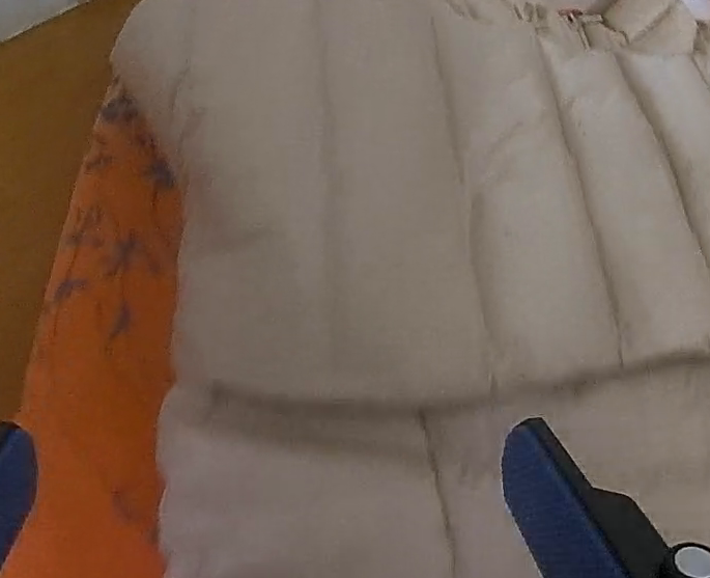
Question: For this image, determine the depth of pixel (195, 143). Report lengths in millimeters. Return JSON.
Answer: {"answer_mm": 192}

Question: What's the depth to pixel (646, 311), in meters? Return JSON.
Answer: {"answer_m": 0.203}

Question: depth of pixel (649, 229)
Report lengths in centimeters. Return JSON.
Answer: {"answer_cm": 21.5}

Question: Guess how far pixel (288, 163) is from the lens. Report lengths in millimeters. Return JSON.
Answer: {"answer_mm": 193}

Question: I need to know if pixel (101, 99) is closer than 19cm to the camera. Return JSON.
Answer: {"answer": false}

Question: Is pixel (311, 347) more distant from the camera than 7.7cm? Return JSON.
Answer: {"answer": true}

